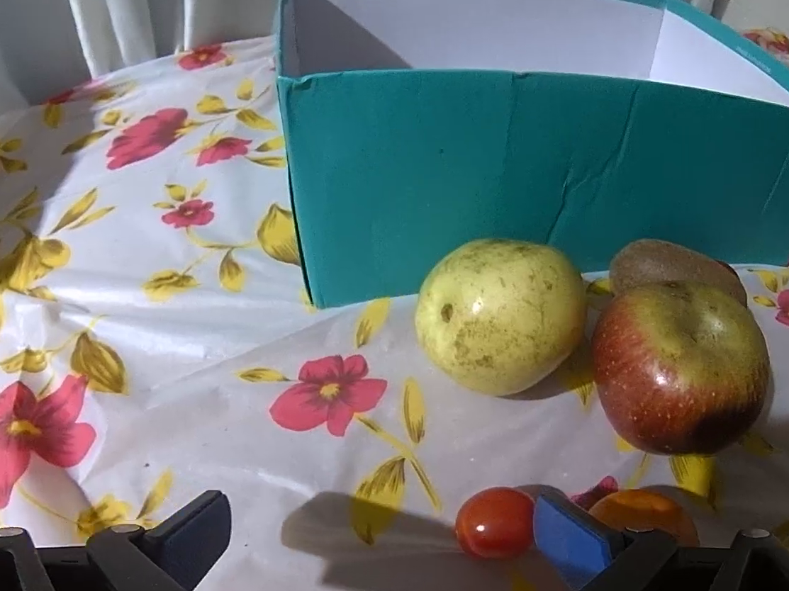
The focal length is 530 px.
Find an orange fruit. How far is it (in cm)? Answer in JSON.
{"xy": [643, 516], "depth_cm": 14.1}
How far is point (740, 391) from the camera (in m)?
0.146
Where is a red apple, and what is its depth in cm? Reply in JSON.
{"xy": [681, 370], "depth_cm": 15.0}
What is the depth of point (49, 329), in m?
0.230
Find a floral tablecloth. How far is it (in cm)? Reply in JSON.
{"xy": [108, 299], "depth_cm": 24.7}
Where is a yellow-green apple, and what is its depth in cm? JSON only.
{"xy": [500, 315], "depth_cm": 16.6}
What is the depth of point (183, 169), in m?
0.316
